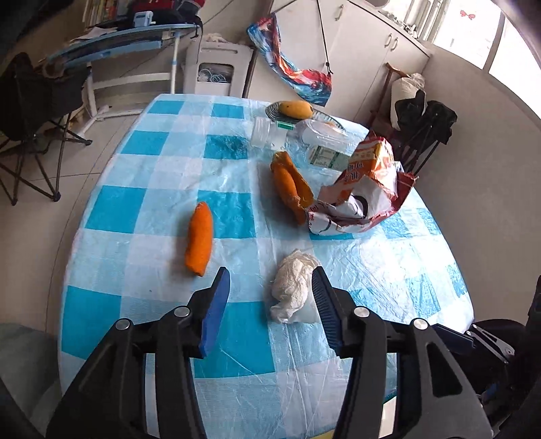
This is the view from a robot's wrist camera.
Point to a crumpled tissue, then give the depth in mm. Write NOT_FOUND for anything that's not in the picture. column 293, row 290, 142 millimetres
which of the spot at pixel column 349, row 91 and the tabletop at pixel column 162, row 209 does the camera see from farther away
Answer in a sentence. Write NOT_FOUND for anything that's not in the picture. I'd go with the spot at pixel column 349, row 91.
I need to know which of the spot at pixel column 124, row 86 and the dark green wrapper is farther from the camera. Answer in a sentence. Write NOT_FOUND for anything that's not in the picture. NOT_FOUND
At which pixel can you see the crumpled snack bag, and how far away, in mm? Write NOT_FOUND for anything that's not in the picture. column 369, row 189, 165 millimetres
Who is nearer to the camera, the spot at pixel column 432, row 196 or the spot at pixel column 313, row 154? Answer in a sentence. The spot at pixel column 313, row 154 is nearer.
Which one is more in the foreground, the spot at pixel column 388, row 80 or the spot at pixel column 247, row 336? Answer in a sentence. The spot at pixel column 247, row 336 is closer to the camera.
